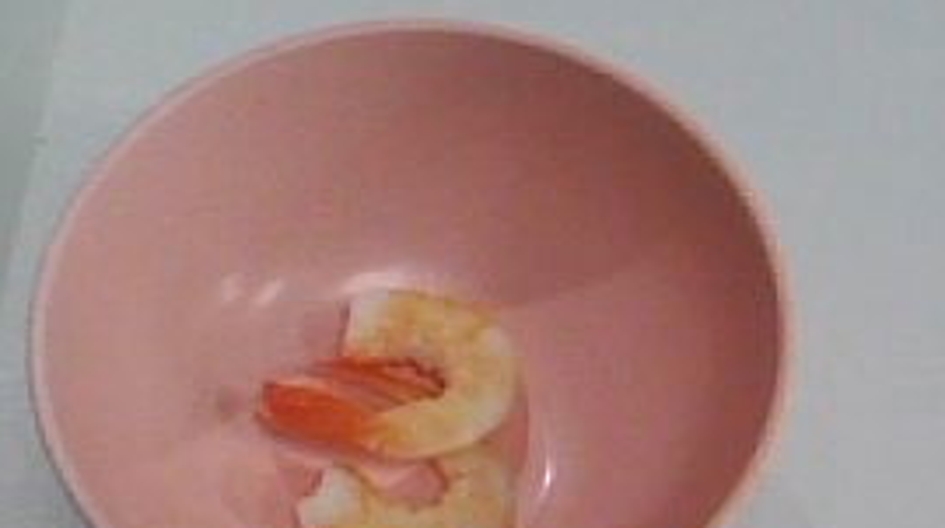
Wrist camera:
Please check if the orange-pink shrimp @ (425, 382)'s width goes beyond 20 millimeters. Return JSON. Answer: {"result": true}
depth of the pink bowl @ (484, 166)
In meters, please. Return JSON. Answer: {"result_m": 0.348}
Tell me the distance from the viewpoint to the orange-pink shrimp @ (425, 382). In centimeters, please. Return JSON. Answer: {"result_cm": 34.9}
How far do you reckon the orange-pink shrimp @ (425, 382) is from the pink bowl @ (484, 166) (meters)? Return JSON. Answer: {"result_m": 0.045}
